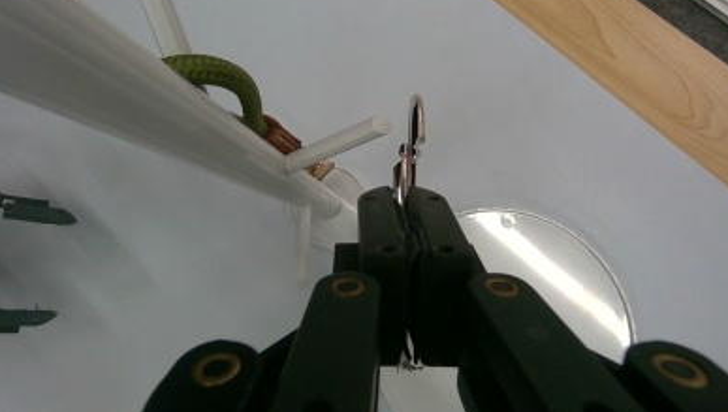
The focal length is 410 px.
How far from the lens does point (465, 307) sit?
0.076 m

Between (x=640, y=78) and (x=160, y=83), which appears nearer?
(x=160, y=83)

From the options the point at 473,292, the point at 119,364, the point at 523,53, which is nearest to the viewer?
the point at 473,292

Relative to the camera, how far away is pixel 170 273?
318mm

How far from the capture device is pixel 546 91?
0.291 m

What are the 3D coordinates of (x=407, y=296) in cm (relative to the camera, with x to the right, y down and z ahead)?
(0.9, 1.9, 8.6)

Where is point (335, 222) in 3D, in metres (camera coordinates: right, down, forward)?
(-0.020, 0.012, 0.292)

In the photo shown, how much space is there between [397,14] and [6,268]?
38.1 centimetres

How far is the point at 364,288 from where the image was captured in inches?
2.84

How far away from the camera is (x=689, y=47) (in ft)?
0.984

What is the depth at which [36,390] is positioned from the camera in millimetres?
325

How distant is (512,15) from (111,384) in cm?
41.5

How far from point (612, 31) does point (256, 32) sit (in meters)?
0.278

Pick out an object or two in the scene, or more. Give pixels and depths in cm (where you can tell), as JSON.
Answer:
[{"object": "small metal ring clasp", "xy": [414, 128]}, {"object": "short white peg", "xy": [337, 145], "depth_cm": 14.6}, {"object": "white stand", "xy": [136, 93], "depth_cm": 8.1}]

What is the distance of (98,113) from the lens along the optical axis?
0.080 meters

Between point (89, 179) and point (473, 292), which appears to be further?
point (89, 179)

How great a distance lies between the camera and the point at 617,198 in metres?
0.277

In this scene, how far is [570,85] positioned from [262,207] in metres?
0.243
